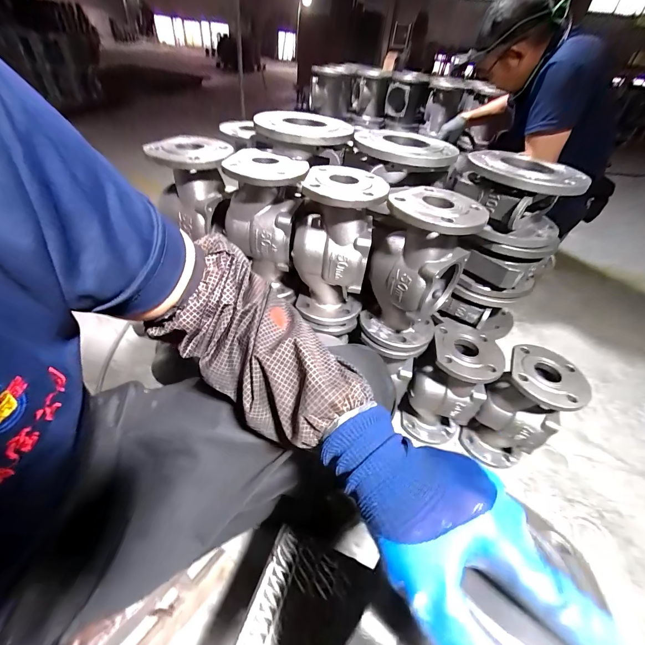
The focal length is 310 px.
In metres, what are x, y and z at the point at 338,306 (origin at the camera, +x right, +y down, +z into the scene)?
(0.035, -0.035, 0.687)

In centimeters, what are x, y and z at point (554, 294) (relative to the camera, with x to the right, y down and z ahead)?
(94.7, -11.4, 126.9)

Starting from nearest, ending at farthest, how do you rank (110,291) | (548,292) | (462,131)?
(110,291), (548,292), (462,131)

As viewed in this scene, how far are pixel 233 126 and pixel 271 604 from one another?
1.084m

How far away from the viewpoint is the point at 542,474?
0.753 m

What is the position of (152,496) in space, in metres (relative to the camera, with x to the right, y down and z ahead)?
(-0.168, 0.172, 0.307)

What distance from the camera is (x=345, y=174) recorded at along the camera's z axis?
573 millimetres

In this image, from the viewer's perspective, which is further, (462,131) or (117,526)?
(462,131)

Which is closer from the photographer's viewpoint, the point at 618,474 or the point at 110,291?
the point at 110,291

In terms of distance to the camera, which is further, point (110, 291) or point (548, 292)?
point (548, 292)

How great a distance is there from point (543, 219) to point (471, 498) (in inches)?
26.22

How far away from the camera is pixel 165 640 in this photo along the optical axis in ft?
1.551

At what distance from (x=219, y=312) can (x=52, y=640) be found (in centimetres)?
30.4

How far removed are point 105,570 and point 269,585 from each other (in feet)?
0.690

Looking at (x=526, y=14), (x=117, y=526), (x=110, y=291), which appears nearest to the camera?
(x=110, y=291)

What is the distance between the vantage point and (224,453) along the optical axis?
0.303m

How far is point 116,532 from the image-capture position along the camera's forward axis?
0.292 m

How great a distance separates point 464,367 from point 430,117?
5.702ft

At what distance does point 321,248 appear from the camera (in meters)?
0.590

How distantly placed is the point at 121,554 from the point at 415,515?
0.936ft

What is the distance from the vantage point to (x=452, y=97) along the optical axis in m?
1.533

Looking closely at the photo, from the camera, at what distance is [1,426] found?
0.512 feet

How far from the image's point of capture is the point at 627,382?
0.984 m
